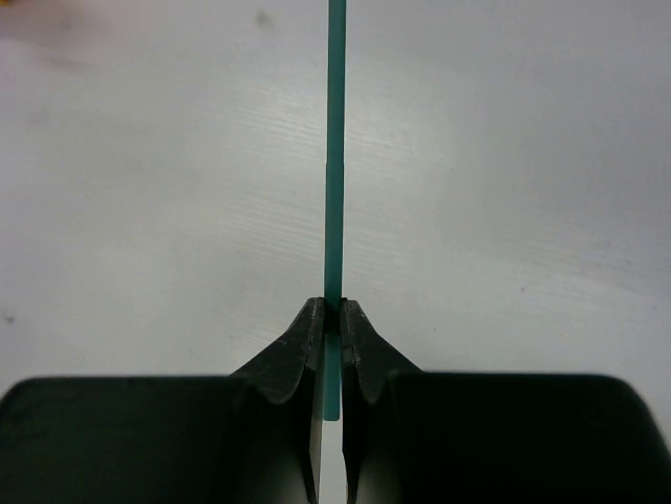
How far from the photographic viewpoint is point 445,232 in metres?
0.28

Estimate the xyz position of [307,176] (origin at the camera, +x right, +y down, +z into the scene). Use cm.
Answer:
(-1.8, -5.4, 30.5)

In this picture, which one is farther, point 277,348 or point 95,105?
point 95,105

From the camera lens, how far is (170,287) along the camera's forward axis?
13.28 inches

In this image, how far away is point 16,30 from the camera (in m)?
0.38

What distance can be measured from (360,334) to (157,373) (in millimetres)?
293

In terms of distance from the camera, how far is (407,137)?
11.23 inches

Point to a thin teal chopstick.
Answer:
[333, 158]

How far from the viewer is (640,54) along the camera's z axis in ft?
0.81

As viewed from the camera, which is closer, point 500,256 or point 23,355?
point 500,256

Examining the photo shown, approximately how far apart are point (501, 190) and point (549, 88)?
0.231ft

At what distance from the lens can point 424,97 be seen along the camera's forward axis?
282mm

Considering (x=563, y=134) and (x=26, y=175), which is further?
(x=26, y=175)

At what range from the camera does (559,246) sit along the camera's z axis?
261mm

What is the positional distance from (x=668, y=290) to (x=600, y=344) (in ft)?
0.17

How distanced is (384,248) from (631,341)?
16.4 cm

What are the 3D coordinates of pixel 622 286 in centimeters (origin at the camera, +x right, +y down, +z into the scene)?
(17.9, 2.2, 25.2)

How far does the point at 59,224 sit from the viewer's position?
36.7 centimetres
